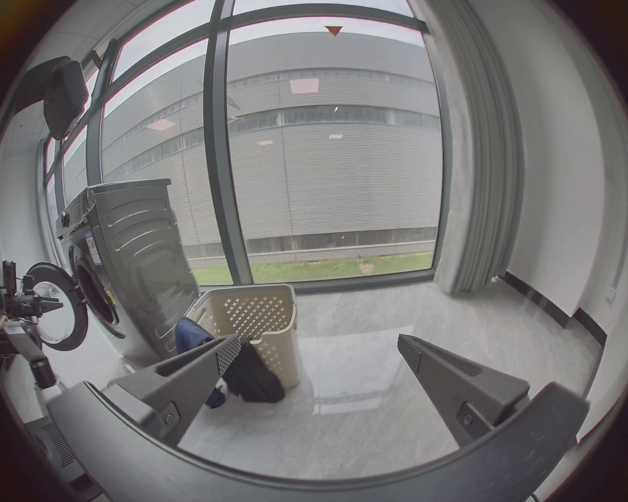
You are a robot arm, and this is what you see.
Calculate the distance from the surface at (330, 321) to the surface at (406, 209).
34.5 inches.
Calculate the distance from the surface at (261, 189) to the surface at (179, 121).
31.0 inches.
Calculate the distance from the surface at (398, 295) to the surface at (195, 223).
58.1 inches.
Let me know the depth of the surface at (406, 209).
41.3 inches.
